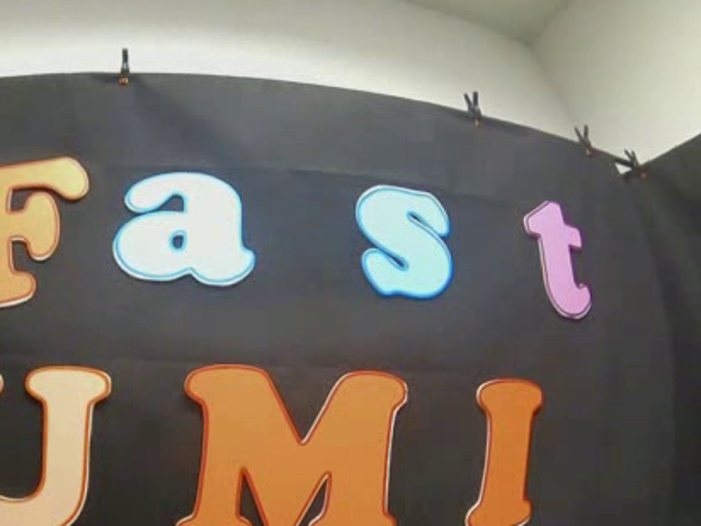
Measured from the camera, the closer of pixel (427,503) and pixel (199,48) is pixel (427,503).
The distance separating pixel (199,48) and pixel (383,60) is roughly 0.57 m.
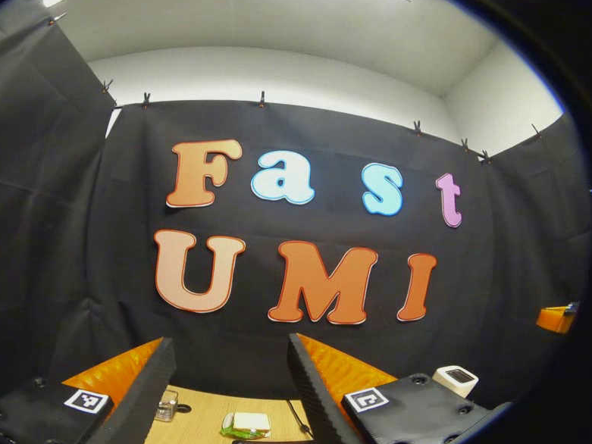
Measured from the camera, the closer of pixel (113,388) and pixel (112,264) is pixel (113,388).
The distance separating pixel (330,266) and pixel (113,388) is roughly 0.79 m.
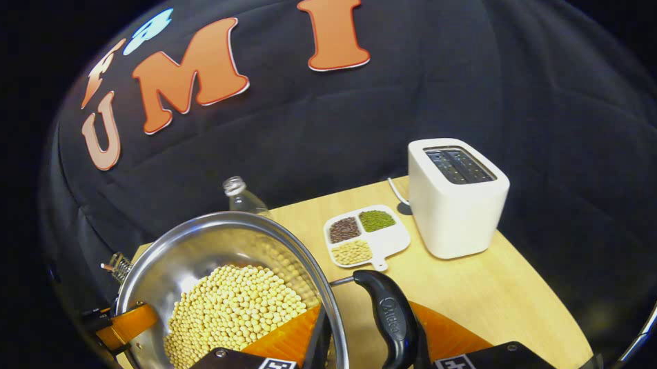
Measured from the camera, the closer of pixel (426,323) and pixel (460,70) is pixel (426,323).
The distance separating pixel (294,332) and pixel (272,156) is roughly 0.57 m.
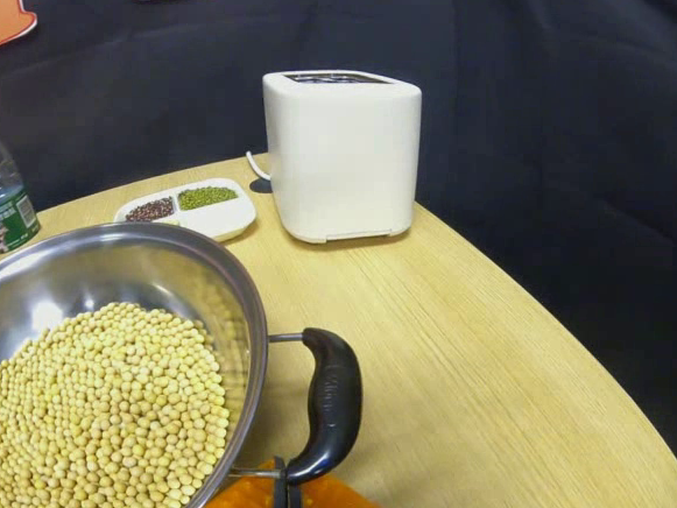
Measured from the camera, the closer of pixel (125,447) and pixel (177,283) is pixel (125,447).
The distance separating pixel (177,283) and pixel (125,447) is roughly 0.13 m.
